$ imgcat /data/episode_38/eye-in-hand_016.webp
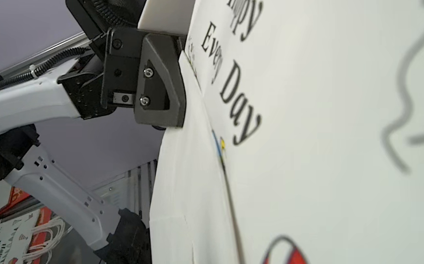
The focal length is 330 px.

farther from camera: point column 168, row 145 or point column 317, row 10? Of point column 168, row 145 and point column 317, row 10, the one farther from the camera is point column 168, row 145.
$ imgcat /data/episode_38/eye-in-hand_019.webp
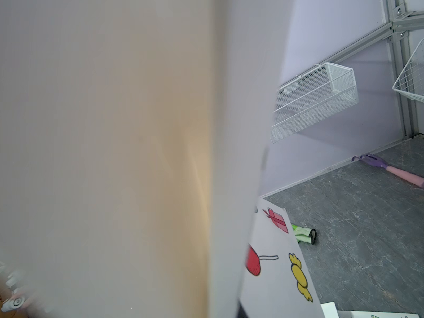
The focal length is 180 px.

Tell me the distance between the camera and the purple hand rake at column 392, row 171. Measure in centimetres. The purple hand rake at column 392, row 171 sits 60.5 centimeters from the camera.
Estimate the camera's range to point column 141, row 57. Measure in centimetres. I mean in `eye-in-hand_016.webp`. Measured from the camera, point column 141, row 57 is 22.0 centimeters away.
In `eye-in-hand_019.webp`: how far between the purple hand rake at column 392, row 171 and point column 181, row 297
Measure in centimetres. As the crow flies, the purple hand rake at column 392, row 171 to point column 181, row 297 is 81.4 centimeters.
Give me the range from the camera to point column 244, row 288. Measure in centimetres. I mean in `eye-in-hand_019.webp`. Point column 244, row 288 appears at a camera distance of 7.3 centimeters.
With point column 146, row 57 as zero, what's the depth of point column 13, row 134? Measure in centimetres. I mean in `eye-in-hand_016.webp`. Behind point column 146, row 57, at a greater camera distance, sits point column 13, row 134, by 21.7 centimeters.
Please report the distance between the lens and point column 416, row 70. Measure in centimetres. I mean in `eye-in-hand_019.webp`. Measured from the camera, point column 416, row 70 is 55.6 centimeters away.
